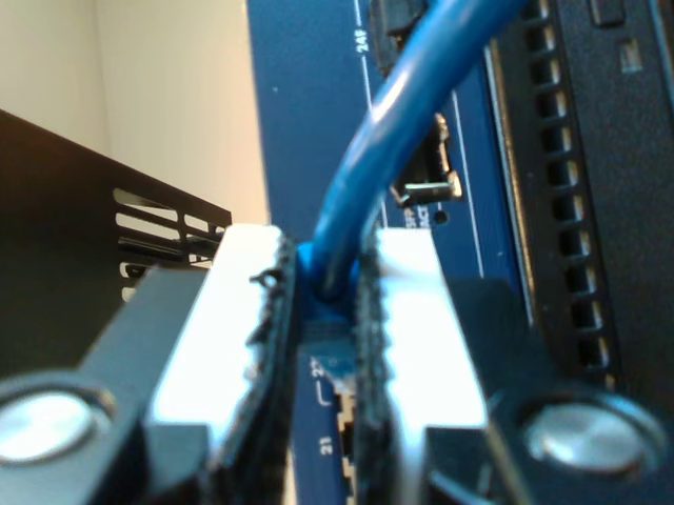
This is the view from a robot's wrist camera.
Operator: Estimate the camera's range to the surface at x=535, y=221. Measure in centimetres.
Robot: 10.2 centimetres
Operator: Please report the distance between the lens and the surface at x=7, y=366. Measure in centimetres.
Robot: 26.5 centimetres
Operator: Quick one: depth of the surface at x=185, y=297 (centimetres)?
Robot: 8.3 centimetres
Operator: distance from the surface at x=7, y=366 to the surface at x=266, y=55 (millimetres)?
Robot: 205 millimetres
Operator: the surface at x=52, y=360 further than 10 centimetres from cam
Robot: Yes
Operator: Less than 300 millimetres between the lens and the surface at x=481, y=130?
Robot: Yes
